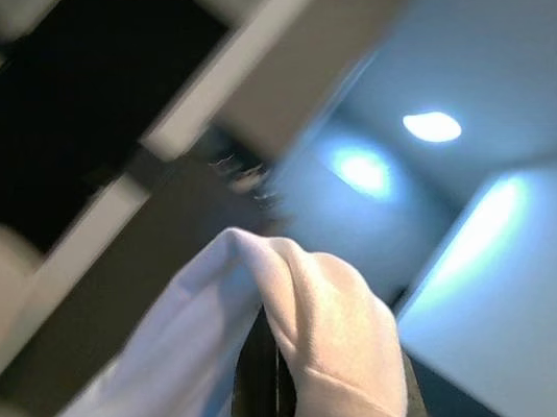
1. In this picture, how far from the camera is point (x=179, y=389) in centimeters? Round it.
10 centimeters
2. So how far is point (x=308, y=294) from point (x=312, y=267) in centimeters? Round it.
1 centimeter
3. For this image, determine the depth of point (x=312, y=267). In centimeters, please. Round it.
8 centimeters
